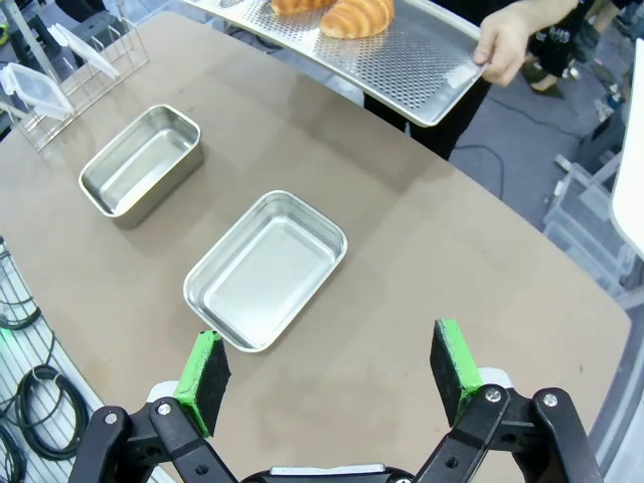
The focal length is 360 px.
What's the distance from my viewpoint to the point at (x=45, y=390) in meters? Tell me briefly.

Around 0.504 m.

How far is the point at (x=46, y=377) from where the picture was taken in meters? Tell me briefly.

Maybe 0.504 m.

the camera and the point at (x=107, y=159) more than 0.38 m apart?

Yes

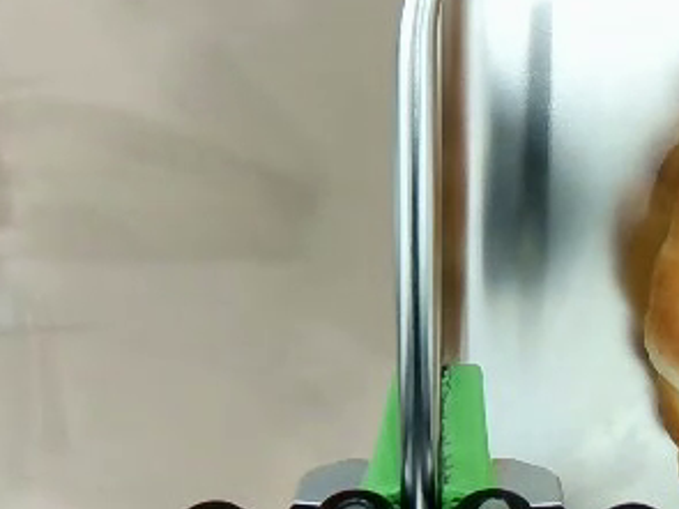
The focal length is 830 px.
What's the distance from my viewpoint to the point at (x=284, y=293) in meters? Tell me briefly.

Around 0.361 m.

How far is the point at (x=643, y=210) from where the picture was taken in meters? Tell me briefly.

Maybe 0.172 m.

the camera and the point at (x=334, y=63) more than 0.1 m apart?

Yes

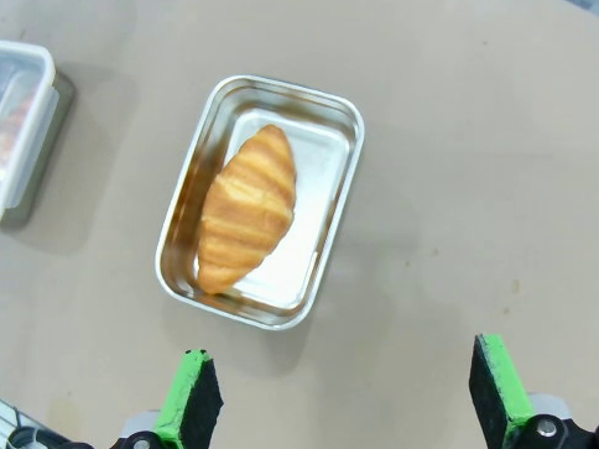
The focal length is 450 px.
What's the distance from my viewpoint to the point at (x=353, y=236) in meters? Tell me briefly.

Around 0.379 m.

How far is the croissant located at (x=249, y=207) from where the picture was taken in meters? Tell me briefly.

Maybe 0.342 m.

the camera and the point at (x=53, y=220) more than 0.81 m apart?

No

